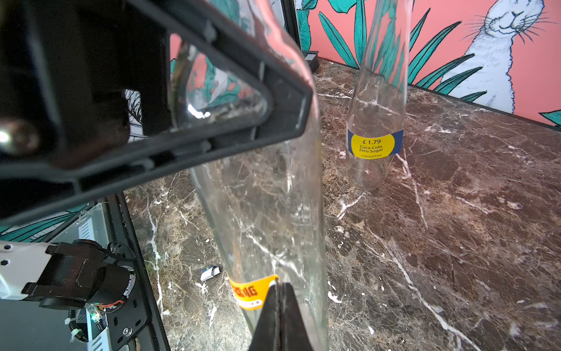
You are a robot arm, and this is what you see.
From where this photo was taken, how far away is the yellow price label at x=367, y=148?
0.280 m from the camera.
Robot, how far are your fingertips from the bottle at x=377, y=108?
Close to 0.230 m.
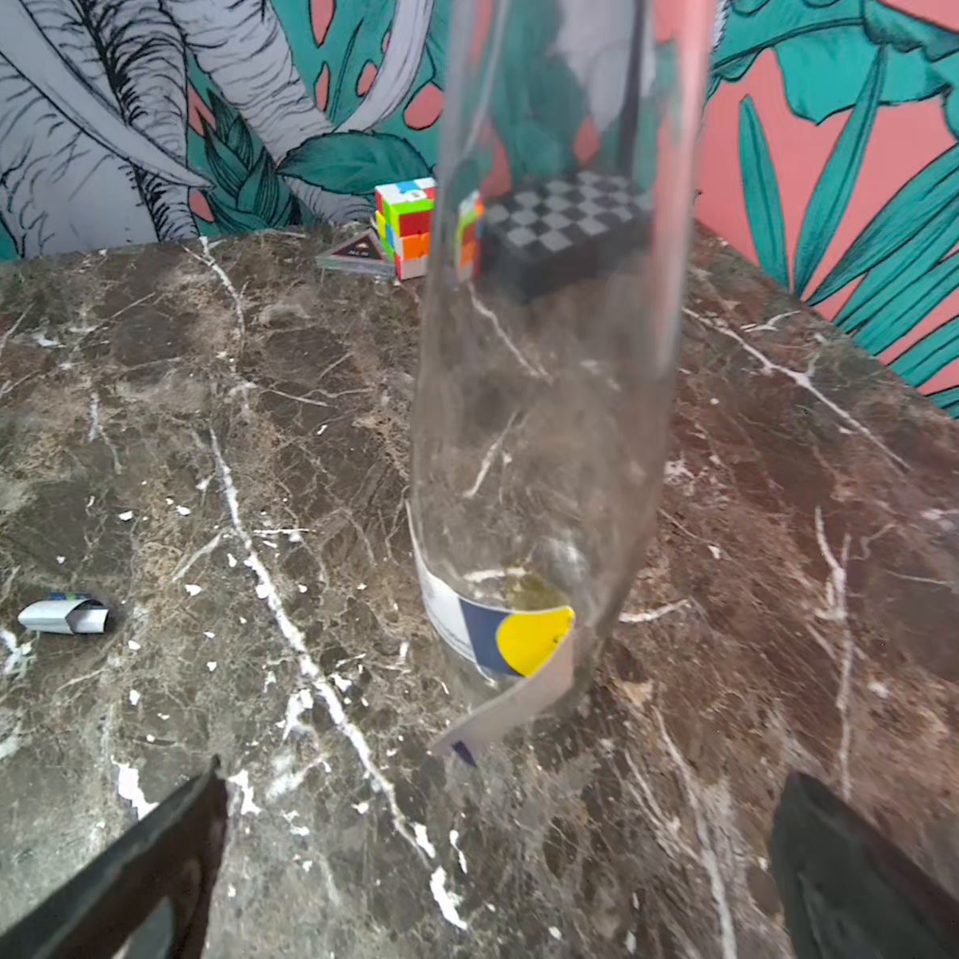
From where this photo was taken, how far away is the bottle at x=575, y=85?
0.079 m from the camera.
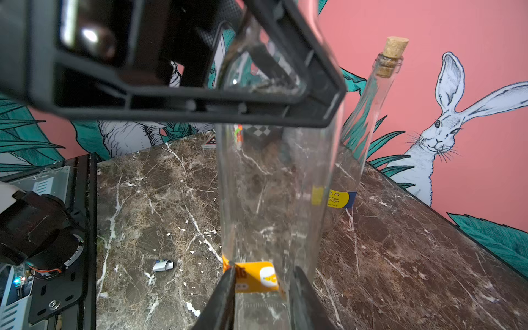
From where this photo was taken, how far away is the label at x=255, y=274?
0.086 m from the camera.
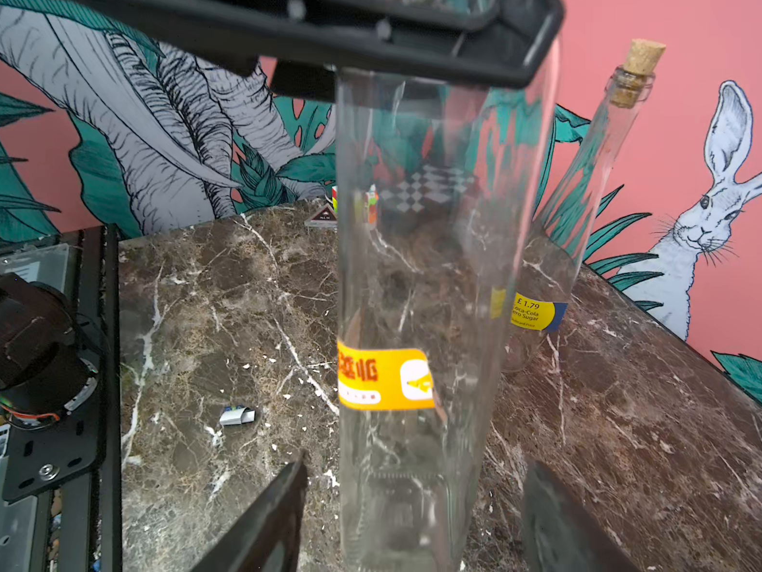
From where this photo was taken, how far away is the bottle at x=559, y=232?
0.304 m from the camera.
